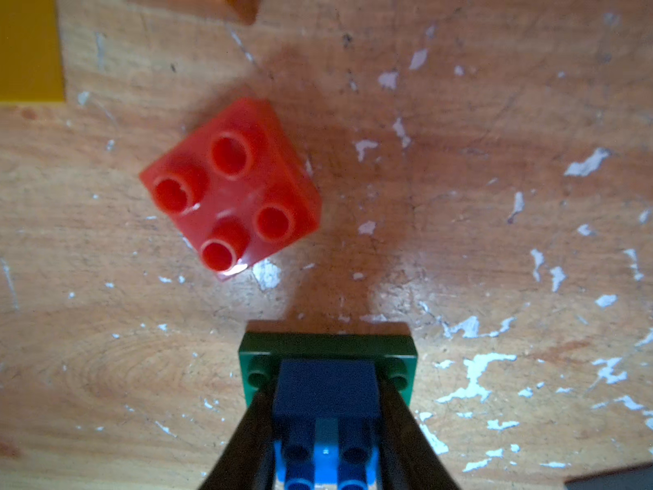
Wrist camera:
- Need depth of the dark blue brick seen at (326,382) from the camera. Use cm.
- Depth: 8.7 cm.
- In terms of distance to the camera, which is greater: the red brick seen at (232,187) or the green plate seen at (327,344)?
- The green plate sits farther back.
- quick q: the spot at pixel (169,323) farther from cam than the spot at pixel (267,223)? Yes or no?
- yes
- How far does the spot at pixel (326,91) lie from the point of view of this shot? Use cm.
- It's about 7.3 cm away.
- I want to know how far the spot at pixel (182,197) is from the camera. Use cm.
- Looks like 6.4 cm.
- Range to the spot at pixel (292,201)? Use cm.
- Maybe 6.3 cm.
